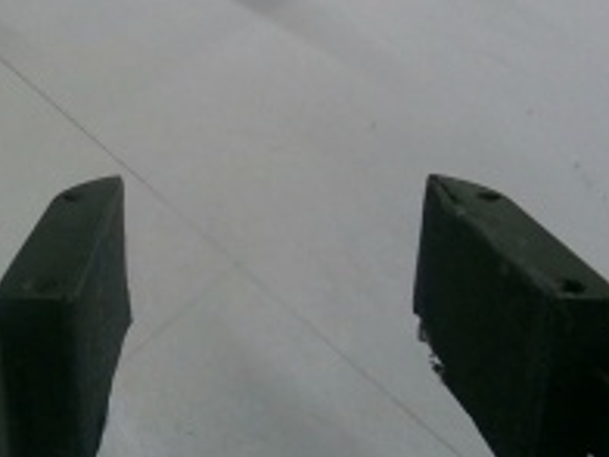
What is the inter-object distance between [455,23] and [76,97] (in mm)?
126

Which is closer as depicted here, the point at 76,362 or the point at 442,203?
the point at 76,362

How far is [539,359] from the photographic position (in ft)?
0.245

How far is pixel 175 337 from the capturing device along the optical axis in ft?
0.529

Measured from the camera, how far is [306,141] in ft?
0.647

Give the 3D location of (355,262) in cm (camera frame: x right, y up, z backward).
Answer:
(1.2, -0.9, -17.5)

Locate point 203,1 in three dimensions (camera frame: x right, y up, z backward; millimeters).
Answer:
(-36, 79, -230)

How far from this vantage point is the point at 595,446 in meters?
0.076

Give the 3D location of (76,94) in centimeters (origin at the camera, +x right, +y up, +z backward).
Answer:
(-7.2, 4.2, -20.3)

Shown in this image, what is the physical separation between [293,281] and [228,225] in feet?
0.077

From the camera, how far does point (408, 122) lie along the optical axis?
0.203 metres

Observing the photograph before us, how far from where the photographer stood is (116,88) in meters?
0.205

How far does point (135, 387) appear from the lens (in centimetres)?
15.4

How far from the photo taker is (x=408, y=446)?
0.151 m

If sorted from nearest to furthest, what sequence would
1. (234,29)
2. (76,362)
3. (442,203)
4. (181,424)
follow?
1. (76,362)
2. (442,203)
3. (181,424)
4. (234,29)

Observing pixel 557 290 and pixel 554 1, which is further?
pixel 554 1

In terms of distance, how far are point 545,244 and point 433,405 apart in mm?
83

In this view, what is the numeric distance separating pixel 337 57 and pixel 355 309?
0.089m

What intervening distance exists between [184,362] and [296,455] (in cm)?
3.3

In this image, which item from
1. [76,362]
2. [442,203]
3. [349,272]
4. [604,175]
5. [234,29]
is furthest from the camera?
[234,29]

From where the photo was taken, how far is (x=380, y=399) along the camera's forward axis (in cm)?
15.6

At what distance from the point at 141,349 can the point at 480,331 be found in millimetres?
96

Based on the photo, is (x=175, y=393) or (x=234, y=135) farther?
(x=234, y=135)
